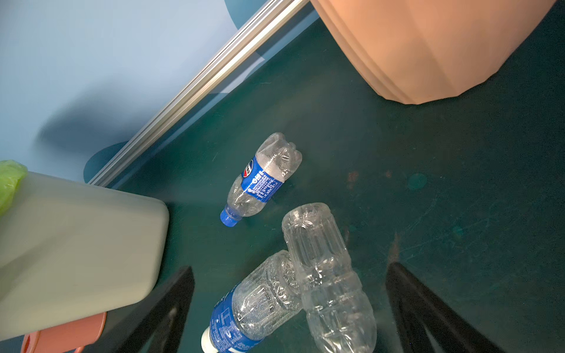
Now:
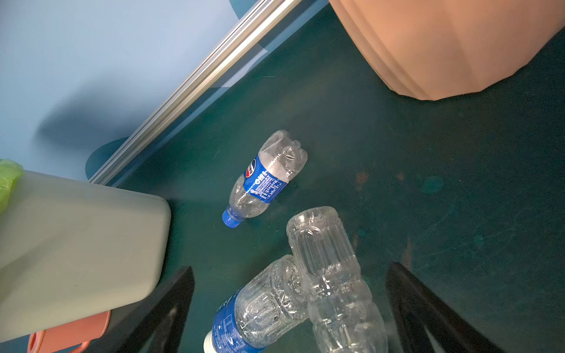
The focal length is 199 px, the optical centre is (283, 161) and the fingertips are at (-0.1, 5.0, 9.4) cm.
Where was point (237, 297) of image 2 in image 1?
[234, 291]
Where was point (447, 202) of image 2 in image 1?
[430, 197]
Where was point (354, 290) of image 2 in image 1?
[345, 280]
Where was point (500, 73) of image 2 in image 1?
[472, 81]
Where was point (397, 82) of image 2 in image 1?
[383, 88]
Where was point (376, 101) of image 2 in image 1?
[365, 105]
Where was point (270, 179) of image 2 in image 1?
[267, 178]
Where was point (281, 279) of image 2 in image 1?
[276, 272]
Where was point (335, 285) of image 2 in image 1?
[327, 274]
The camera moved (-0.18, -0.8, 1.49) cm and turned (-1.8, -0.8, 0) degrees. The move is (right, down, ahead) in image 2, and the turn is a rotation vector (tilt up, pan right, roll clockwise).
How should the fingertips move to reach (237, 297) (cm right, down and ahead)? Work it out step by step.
Same point in image 1: (234, 291)
Lens distortion: small
Corrected for the turn = (234, 291) rotated by (1.8, 0.8, 0) degrees = (238, 282)
Disparity in y = 282 − 297 = -15 px
Pixels from centre = 282 − 161 = 121 px
Depth = (focal length × move down − pixels from centre × move ahead) ÷ disparity = (199 × (-0.8) − 121 × 1.49) ÷ (-15) = (-159.2 − 180.29) ÷ (-15) = -339.49 ÷ (-15) = 22.6 cm
Right of the camera ≈ -5.4 cm
Down from the camera ≈ 14.5 cm
Offset = (right, down, depth) − fingertips = (-5.4, 14.5, 22.6) − (-0.1, 5.0, 9.4) = (-5.3, 9.5, 13.2) cm
Would the fingertips close on that exact spot? no
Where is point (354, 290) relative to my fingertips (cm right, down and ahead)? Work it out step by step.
Same point in image 1: (345, 280)
Lens distortion: small
Corrected for the turn = (345, 280) rotated by (1.8, 0.8, 0) degrees = (347, 272)
Disparity in y = 272 − 290 = -18 px
Pixels from centre = 272 − 161 = 111 px
Depth = (focal length × move down − pixels from centre × move ahead) ÷ disparity = (199 × (-0.8) − 111 × 1.49) ÷ (-18) = (-159.2 − 165.39) ÷ (-18) = -324.59 ÷ (-18) = 18.0 cm
Right of the camera ≈ 6.4 cm
Down from the camera ≈ 11.0 cm
Offset = (right, down, depth) − fingertips = (6.4, 11.0, 18.0) − (-0.1, 5.0, 9.4) = (6.5, 6.0, 8.6) cm
Would the fingertips close on that exact spot? no
